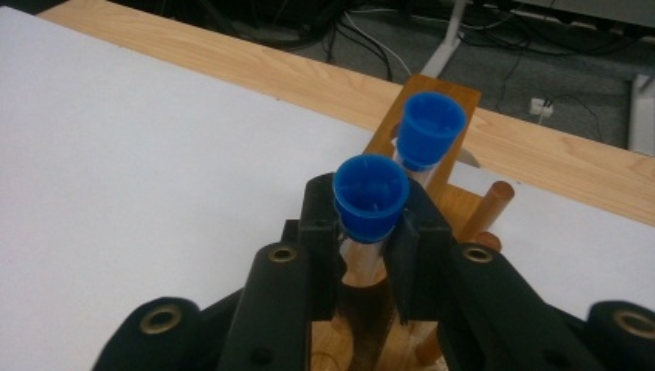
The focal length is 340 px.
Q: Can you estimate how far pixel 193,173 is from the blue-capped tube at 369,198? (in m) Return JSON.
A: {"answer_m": 0.202}
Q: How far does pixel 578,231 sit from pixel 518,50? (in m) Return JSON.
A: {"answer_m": 1.620}
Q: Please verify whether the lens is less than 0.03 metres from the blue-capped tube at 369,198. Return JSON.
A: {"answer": false}
